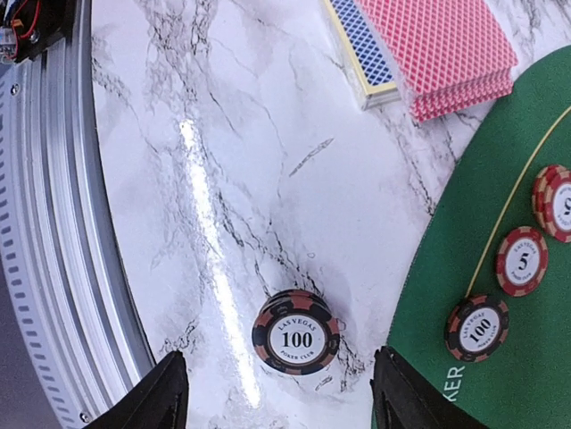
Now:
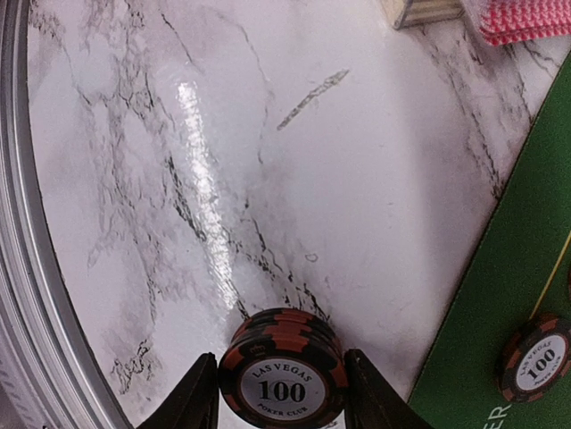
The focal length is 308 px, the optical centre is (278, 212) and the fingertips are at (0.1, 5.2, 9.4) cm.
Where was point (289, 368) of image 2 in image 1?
[301, 322]
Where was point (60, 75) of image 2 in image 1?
[128, 127]
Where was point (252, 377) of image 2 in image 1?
[277, 330]
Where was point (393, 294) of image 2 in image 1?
[365, 278]
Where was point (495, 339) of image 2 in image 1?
[440, 310]
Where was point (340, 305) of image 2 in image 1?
[330, 286]
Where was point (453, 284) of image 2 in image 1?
[405, 271]
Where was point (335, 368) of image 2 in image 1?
[330, 320]
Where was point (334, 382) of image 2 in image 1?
[330, 330]
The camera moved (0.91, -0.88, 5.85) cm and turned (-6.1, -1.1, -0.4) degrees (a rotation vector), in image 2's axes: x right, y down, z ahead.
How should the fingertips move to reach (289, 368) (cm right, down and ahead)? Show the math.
Same point in image 1: (301, 322)
Lens distortion: too large to triangulate
Estimated depth: about 8.0 cm
Right of the camera: about 0.3 cm
Down from the camera: about 4.4 cm
Offset = (right, down, depth) - fingertips = (0.3, 4.4, 8.0) - (0.1, 5.2, 9.4) = (0.2, -0.8, -1.4) cm
Would the fingertips close on that exact spot? maybe
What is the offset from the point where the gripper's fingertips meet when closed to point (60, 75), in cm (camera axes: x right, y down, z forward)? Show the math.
Same point in image 1: (128, 127)
Lens distortion: too large to triangulate
Estimated depth: about 10.1 cm
Right of the camera: about -9.4 cm
Down from the camera: about -5.9 cm
Offset = (right, down, depth) - fingertips = (-9.4, -5.9, 10.1) - (0.1, 5.2, 9.4) = (-9.5, -11.1, 0.7) cm
Would the fingertips close on that exact spot? no
